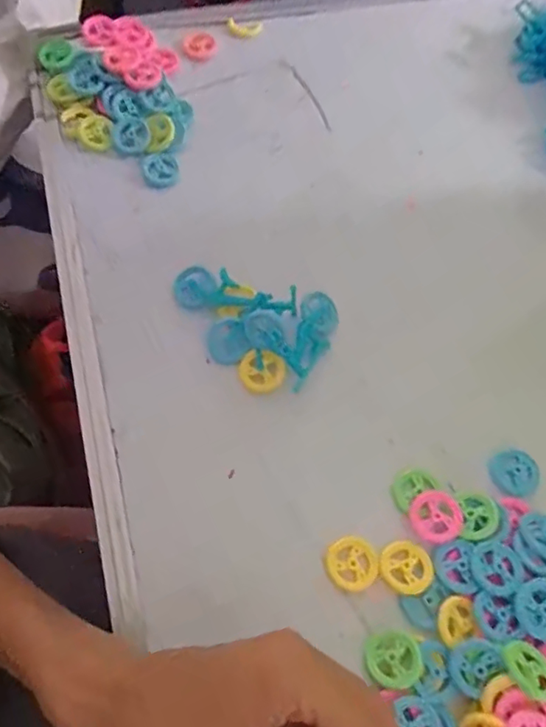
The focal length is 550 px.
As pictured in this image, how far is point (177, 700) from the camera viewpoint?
21.4 cm

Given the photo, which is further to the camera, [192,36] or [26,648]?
[192,36]

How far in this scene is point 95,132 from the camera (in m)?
0.43

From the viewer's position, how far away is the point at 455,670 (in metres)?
0.29

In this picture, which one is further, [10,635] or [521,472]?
[521,472]

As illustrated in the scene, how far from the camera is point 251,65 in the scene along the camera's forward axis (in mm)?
489

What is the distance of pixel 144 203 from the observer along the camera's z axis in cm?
41.8

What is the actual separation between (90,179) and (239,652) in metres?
0.35

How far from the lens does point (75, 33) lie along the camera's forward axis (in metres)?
0.48

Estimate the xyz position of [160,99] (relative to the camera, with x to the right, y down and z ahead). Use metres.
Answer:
(-0.093, -0.214, 0.453)

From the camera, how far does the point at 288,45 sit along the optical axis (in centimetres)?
48.6

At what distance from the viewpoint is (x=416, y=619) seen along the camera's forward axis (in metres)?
0.31

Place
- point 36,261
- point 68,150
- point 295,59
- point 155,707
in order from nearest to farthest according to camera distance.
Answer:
1. point 155,707
2. point 68,150
3. point 295,59
4. point 36,261

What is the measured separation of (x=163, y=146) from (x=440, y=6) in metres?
0.30

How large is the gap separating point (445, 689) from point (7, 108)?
0.51 m

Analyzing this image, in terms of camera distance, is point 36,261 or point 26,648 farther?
point 36,261

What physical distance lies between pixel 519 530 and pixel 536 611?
0.04m

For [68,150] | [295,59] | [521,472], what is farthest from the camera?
[295,59]

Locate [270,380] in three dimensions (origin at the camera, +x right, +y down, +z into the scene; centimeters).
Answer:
(-0.3, 1.1, 36.1)

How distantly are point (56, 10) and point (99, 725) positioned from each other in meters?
0.64

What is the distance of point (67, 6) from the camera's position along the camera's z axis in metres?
0.58

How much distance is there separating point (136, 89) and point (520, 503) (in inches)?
16.30

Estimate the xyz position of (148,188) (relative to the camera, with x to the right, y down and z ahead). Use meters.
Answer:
(-0.096, -0.133, 0.423)
